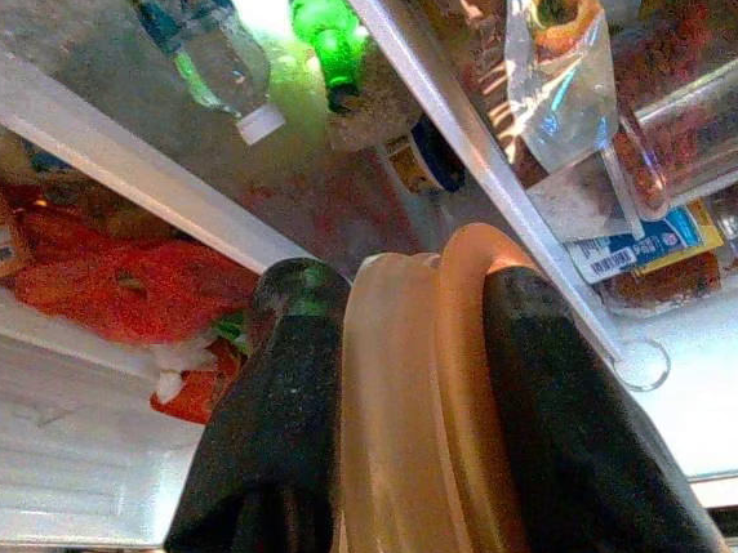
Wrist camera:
distance from the container seen at (x=405, y=422) to the spot at pixel (x=639, y=349)	468 mm.
viewer distance to the container seen at (x=405, y=422)	70 mm.
camera range to the spot at pixel (x=639, y=349)	469 mm.
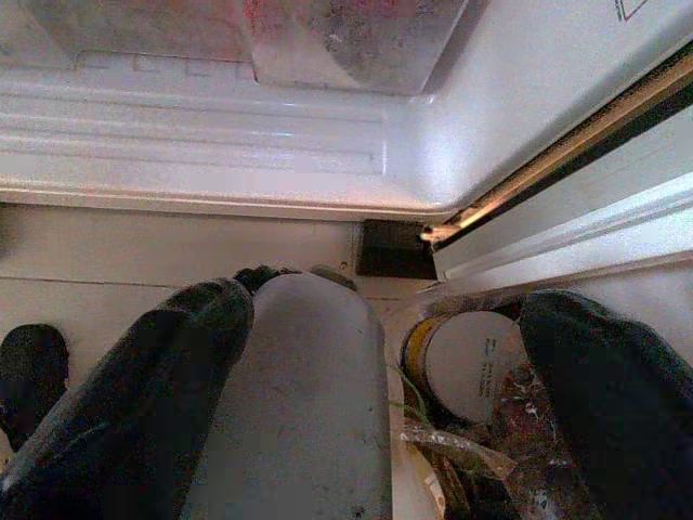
distance from the spot at pixel (x=570, y=297) to the floor seen at (x=131, y=271)	523 mm.
viewer distance to the floor seen at (x=131, y=271)	519 mm.
camera range to the spot at pixel (x=390, y=60)	366 mm.
